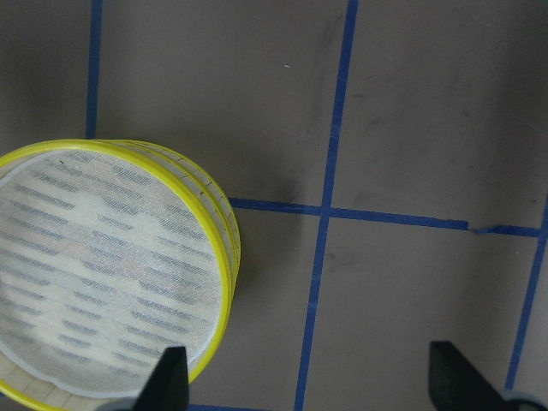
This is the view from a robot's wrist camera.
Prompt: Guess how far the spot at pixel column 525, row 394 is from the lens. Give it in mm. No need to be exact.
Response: 459 millimetres

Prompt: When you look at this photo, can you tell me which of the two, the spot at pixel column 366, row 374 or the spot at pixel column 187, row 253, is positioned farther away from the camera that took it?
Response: the spot at pixel column 366, row 374

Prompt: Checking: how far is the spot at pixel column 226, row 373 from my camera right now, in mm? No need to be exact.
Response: 447 millimetres

